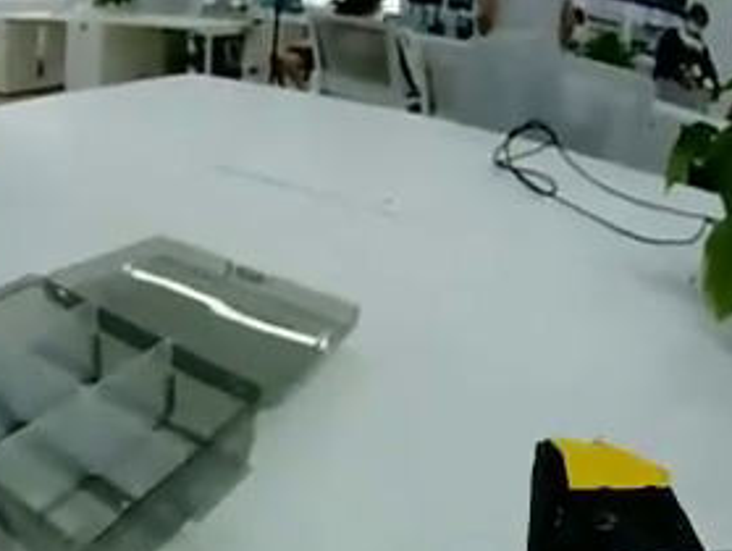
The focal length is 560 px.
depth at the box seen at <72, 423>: 7.9 in
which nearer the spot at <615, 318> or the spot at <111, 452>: The spot at <111, 452>
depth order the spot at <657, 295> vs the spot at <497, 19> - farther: The spot at <497, 19>
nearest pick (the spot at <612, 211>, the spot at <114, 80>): The spot at <612, 211>
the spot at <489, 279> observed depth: 19.5 in
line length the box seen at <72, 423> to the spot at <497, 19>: 93.7 in
